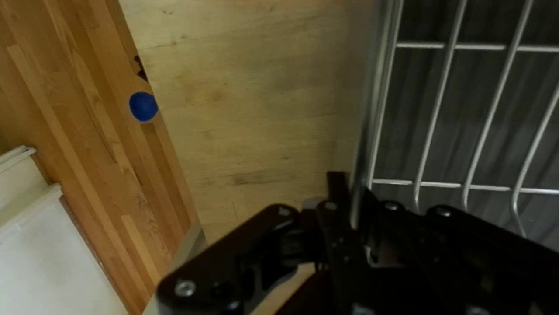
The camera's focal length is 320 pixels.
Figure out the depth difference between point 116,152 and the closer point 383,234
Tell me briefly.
Around 1226mm deeper.
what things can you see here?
wire rack, black gripper, wooden surface, plank floor, round blue thing, white object
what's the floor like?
brown wood planks
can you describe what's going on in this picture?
a black gripper reaches in from the bottom of the view, over a pale wooden surface, right by the edge of a metal wire rack. off to the left there's a wood plank floor with a small round blue thing near the edge of the wooden surface, and something white in the lower left corner.
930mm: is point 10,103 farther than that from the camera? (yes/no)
Yes
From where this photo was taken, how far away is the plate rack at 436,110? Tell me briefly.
It's 196mm away.
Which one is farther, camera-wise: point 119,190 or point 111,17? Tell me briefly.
Point 119,190 is further.
